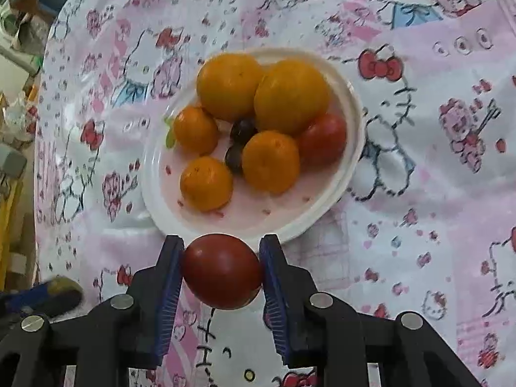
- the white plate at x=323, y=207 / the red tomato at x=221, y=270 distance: 9.9 cm
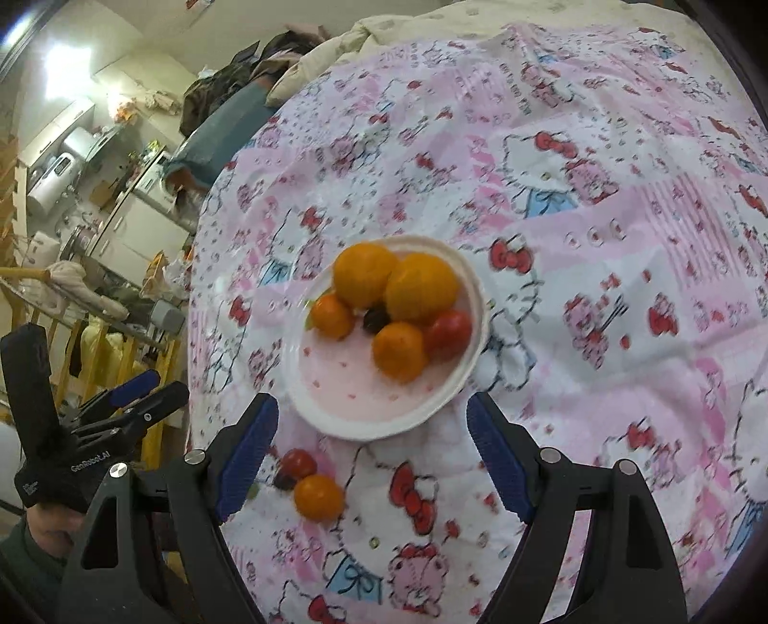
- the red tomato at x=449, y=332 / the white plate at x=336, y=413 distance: 11.4 cm
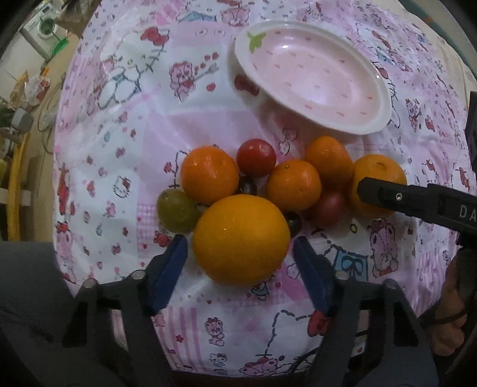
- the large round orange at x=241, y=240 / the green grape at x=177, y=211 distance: 5.1 cm
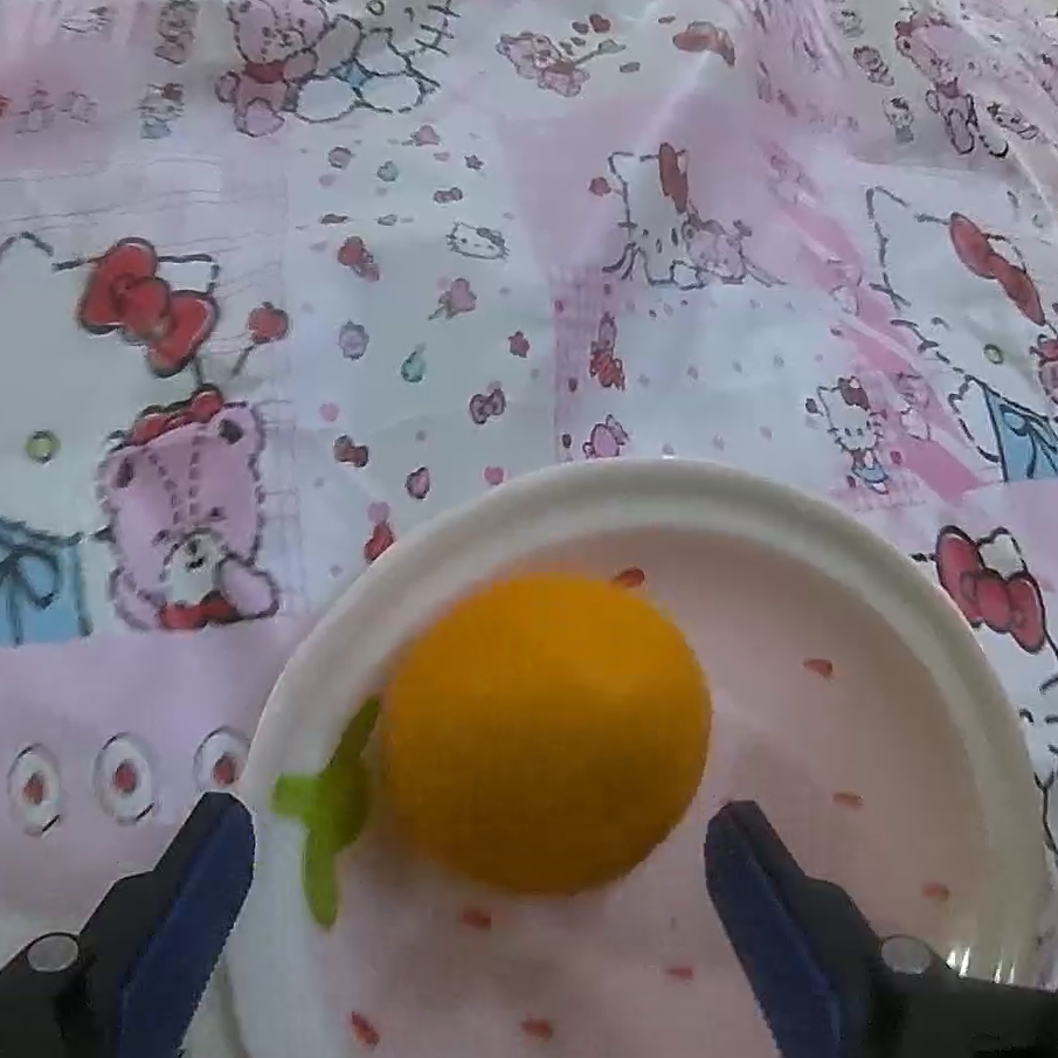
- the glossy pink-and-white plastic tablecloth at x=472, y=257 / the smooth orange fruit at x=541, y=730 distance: 13.4 cm
